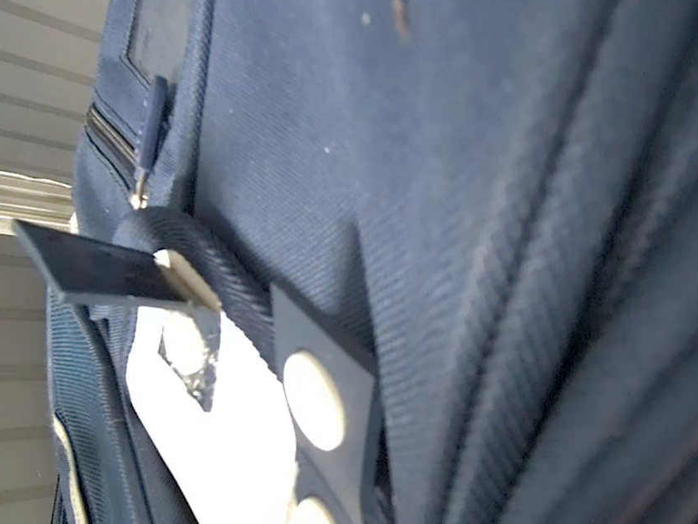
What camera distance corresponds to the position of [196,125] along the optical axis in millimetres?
159

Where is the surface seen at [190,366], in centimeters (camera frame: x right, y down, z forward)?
(-4.0, 2.6, 15.6)

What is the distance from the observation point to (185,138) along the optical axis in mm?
164

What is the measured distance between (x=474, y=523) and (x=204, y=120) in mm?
117

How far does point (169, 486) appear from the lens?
6.50 inches

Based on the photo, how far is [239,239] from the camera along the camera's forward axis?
143 millimetres

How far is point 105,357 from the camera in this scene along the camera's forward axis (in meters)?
0.210

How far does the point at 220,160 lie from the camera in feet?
0.487

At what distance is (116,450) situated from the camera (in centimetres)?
18.7

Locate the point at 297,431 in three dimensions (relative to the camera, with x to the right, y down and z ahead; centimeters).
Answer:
(-1.0, 3.4, 12.0)

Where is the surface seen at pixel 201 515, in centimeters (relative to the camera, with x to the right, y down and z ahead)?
(-3.7, 6.2, 14.9)

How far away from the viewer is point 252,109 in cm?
13.2

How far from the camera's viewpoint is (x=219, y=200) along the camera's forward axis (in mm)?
151
